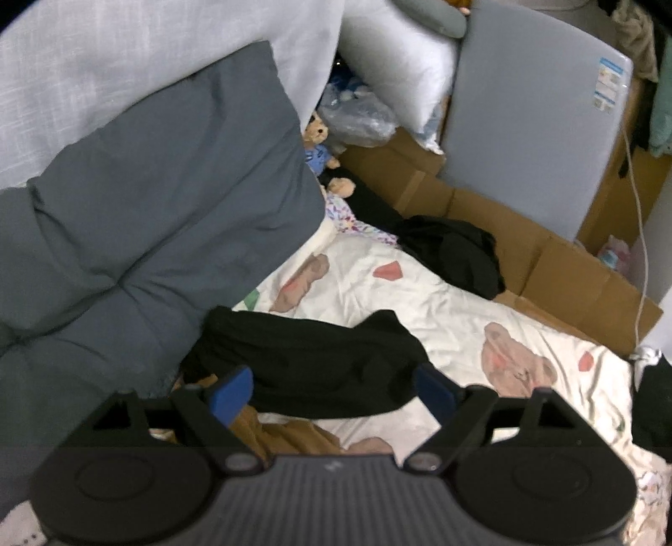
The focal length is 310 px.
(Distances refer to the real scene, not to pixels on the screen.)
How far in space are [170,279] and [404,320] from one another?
0.46 meters

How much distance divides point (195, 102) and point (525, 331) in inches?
33.05

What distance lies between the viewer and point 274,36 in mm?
483

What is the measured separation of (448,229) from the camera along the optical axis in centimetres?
72.9

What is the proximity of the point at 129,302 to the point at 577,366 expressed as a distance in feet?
3.10

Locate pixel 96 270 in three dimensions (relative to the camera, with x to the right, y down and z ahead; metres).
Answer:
(-0.298, -0.031, 0.302)

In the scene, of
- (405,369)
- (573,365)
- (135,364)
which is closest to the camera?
(135,364)

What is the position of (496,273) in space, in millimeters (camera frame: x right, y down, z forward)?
(433, -59, 739)

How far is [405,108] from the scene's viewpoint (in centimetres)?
63.2

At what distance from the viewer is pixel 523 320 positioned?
673 millimetres

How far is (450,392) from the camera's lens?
0.10 m

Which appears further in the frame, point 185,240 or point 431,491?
point 185,240

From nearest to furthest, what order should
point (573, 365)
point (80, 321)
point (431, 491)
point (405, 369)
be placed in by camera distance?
1. point (431, 491)
2. point (80, 321)
3. point (405, 369)
4. point (573, 365)

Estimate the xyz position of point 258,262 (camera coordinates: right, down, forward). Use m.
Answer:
(-0.144, -0.064, 0.576)

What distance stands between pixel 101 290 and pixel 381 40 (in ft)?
2.51

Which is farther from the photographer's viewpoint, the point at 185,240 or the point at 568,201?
the point at 568,201

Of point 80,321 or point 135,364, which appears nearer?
point 80,321

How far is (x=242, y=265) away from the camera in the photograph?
0.54 meters

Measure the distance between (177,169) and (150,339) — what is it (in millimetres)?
256

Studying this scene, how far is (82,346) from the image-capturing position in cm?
31.0

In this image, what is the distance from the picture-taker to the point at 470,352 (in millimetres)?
601

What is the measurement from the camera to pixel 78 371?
30.5 cm

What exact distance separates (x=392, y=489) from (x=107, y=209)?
0.41 metres
